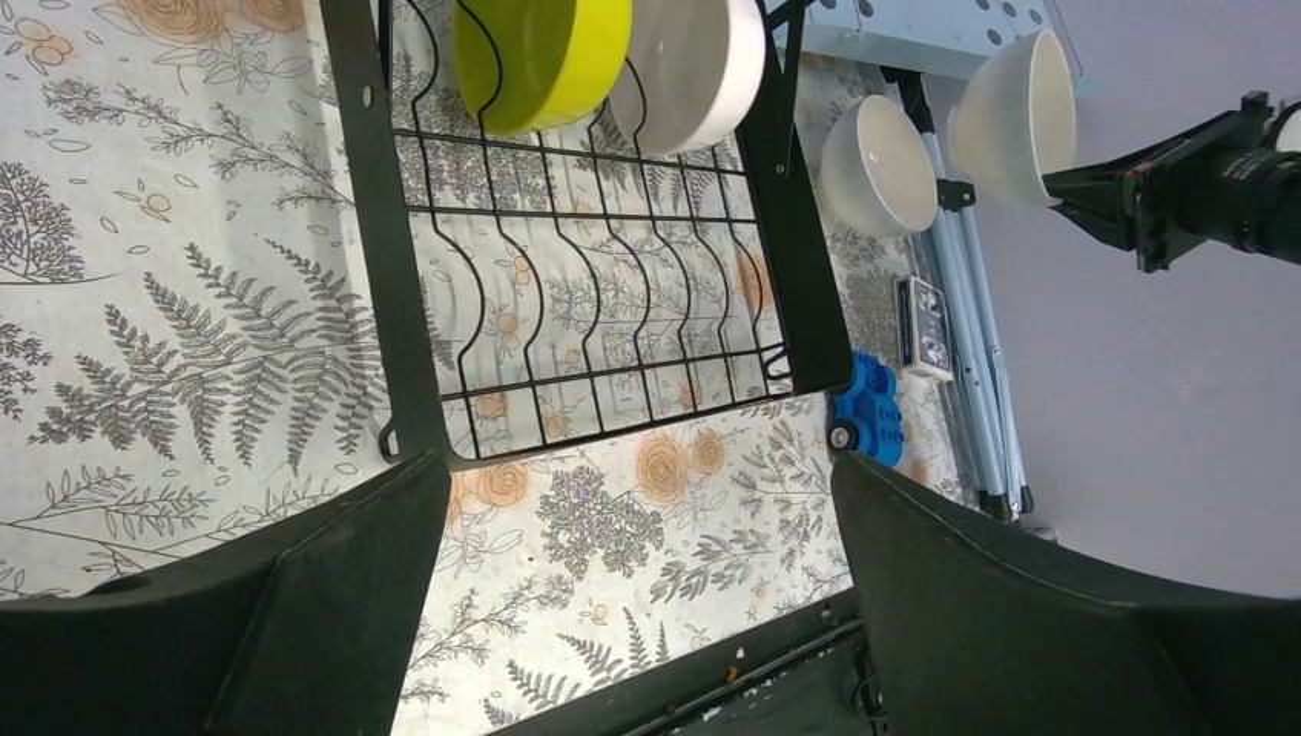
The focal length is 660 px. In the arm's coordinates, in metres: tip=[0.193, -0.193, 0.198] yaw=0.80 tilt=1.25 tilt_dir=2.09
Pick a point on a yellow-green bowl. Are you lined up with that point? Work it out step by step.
Yellow-green bowl: pixel (562, 37)
Going straight down, the gripper lands at: (371, 505)
Gap right in the picture ≈ 0.026 m
Gap up in the picture ≈ 0.197 m
Picture right, in the arm's axes = (cos(yaw), sin(yaw)) = (cos(0.80), sin(0.80)) = (0.697, 0.717)
Picture up, in the arm's axes = (-sin(yaw), cos(yaw)) = (-0.717, 0.697)
Move = gap right × picture right + gap up × picture up = 0.026 × (0.697, 0.717) + 0.197 × (-0.717, 0.697) = (-0.123, 0.156) m
New position = tip + move = (0.193, -0.193) + (-0.123, 0.156) = (0.070, -0.037) m
Distance to move = √((-0.123)² + 0.156²) = 0.199 m
Lined up (within 0.02 m)? 0.199 ≥ 0.02, so no
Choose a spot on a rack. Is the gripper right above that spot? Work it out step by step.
Rack: pixel (611, 275)
Going straight down, the gripper lands at: (371, 505)
Gap right in the picture ≈ 0.125 m
Gap up in the picture ≈ 0.145 m
Picture right, in the arm's axes = (cos(yaw), sin(yaw)) = (cos(0.80), sin(0.80)) = (0.697, 0.717)
Picture up, in the arm's axes = (-sin(yaw), cos(yaw)) = (-0.717, 0.697)
Move = gap right × picture right + gap up × picture up = 0.125 × (0.697, 0.717) + 0.145 × (-0.717, 0.697) = (-0.017, 0.191) m
New position = tip + move = (0.193, -0.193) + (-0.017, 0.191) = (0.176, -0.002) m
Distance to move = √((-0.017)² + 0.191²) = 0.192 m
Lined up (within 0.02 m)? 0.192 ≥ 0.02, so no
